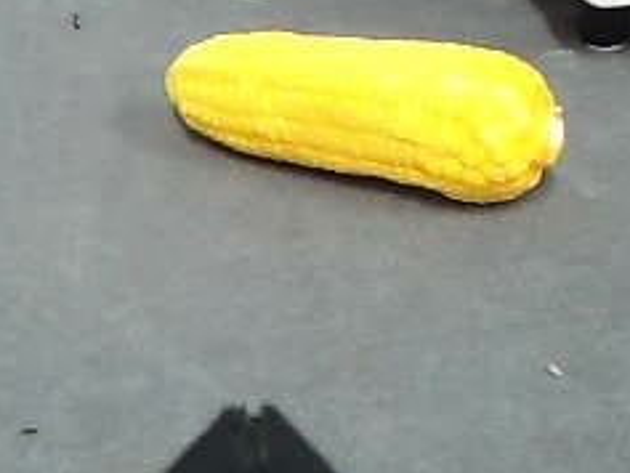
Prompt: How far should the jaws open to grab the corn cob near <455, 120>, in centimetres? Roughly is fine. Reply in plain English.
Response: The corn cob near <455, 120> has a width of 4 cm.

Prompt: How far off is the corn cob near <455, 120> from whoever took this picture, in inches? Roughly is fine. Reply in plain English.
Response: The corn cob near <455, 120> appears at a camera distance of 14 in.

